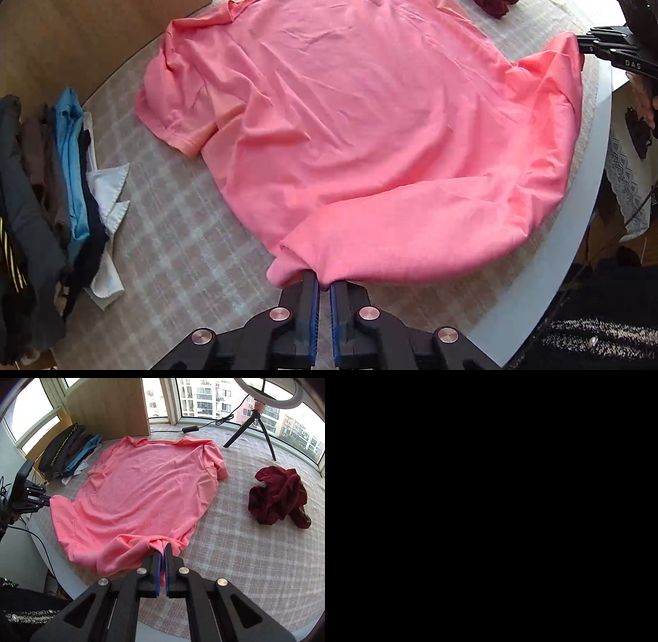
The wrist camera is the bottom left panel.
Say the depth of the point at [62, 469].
~20.3 cm.
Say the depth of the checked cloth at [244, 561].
~13.1 cm.
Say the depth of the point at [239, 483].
~16.7 cm.
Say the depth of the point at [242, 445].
~20.1 cm.
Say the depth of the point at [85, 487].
~19.1 cm.
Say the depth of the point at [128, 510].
~15.8 cm.
